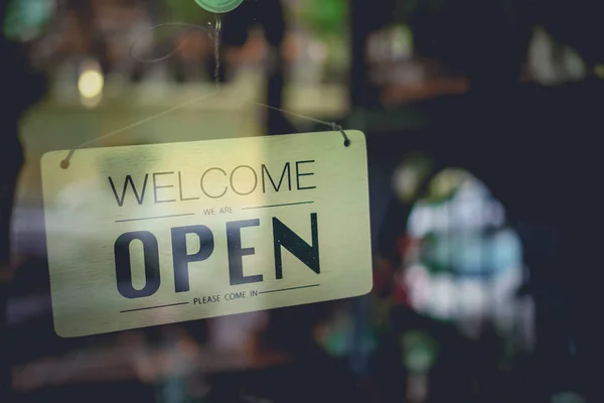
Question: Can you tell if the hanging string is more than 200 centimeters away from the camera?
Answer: No.

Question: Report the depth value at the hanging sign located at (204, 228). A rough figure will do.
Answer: 89 centimeters, roughly.

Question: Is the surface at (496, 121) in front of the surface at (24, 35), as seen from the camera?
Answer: No.

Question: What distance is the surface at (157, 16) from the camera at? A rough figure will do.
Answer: Approximately 88 centimeters.

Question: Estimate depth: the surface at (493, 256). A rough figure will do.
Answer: 100 centimeters.

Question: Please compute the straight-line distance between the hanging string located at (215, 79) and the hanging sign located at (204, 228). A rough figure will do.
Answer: About 13 centimeters apart.

